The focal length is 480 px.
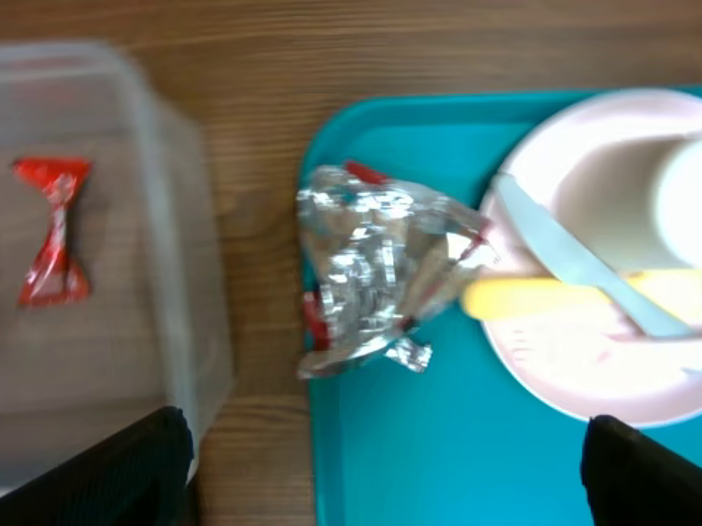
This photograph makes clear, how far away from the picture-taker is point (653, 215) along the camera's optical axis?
0.186 metres

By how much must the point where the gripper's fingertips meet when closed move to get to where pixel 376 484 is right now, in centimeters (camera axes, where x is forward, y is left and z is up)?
(19.7, -1.0, -10.3)

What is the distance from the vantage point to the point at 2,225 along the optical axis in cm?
29.4

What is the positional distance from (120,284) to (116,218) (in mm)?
39

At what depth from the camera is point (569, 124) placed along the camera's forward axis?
248 mm

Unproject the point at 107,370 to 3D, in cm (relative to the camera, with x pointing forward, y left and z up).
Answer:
(29.9, 14.7, -6.5)

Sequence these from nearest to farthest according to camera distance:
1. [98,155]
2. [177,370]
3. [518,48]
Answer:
[177,370] → [518,48] → [98,155]

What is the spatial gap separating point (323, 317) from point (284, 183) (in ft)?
0.286

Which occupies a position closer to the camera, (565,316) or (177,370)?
(177,370)

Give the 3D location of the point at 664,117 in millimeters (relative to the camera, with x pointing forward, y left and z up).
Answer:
(246, -172, 80)

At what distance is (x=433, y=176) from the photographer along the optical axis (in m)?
0.272

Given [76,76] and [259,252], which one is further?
[259,252]

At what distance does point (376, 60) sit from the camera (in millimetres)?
271

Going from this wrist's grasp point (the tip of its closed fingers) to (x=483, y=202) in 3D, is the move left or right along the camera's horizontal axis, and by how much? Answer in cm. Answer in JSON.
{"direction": "right", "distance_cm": 6.5}

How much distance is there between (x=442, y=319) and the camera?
11.01 inches

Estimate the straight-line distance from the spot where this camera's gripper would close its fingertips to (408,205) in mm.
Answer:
169

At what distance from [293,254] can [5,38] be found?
203 millimetres

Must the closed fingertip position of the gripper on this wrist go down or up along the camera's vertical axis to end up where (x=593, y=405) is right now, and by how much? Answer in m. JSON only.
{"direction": "down", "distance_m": 0.050}

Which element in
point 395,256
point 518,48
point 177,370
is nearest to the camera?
point 177,370

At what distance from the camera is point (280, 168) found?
0.281m

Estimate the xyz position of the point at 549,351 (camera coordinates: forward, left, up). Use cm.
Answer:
(27.1, -11.7, -5.2)

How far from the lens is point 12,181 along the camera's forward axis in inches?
11.43

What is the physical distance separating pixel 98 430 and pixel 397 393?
0.609 ft

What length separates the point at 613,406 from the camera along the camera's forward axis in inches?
10.50

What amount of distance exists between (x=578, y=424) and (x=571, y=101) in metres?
0.191

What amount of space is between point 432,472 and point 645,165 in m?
0.210
